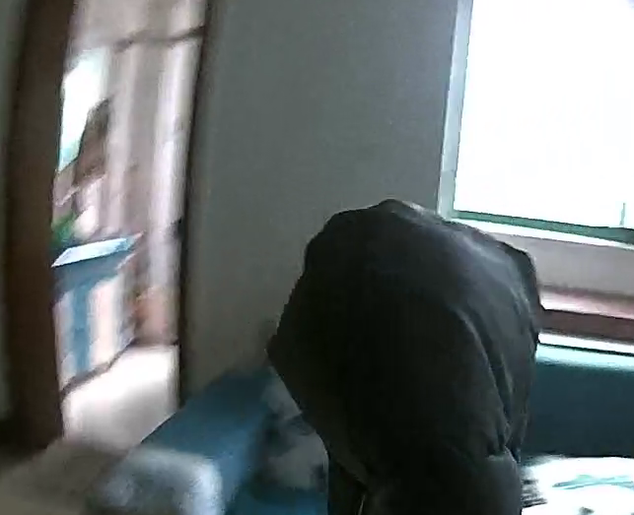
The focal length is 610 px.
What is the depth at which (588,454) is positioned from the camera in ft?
5.520

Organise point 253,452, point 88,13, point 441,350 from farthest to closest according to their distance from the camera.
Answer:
point 88,13 → point 253,452 → point 441,350

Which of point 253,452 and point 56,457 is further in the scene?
point 56,457

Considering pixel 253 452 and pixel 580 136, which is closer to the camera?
pixel 253 452

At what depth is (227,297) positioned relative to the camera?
208.9 cm

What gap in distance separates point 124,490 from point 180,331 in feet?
2.936

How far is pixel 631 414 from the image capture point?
5.485 ft

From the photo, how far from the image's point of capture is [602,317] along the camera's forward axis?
6.715ft

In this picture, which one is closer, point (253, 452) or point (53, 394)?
point (253, 452)

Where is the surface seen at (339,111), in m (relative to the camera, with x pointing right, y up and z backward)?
(0.063, 0.484, -1.986)

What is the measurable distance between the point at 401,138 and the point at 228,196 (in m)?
0.611

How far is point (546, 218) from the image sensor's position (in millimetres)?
2517

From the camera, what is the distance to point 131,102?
2.556m

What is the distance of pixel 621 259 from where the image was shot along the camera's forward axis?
7.663 ft

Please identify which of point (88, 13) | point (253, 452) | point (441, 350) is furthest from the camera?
point (88, 13)

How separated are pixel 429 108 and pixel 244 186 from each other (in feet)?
2.181

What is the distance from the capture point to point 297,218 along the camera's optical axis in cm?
202.9

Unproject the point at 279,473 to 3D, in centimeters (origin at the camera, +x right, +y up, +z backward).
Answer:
(-12.4, -62.2, -170.2)

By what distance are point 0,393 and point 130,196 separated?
3.490 feet

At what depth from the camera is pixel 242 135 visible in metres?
2.050

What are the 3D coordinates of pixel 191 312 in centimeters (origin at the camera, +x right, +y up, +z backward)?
(-44.9, -18.6, -213.6)

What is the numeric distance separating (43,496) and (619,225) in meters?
2.671

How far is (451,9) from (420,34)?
0.138 meters
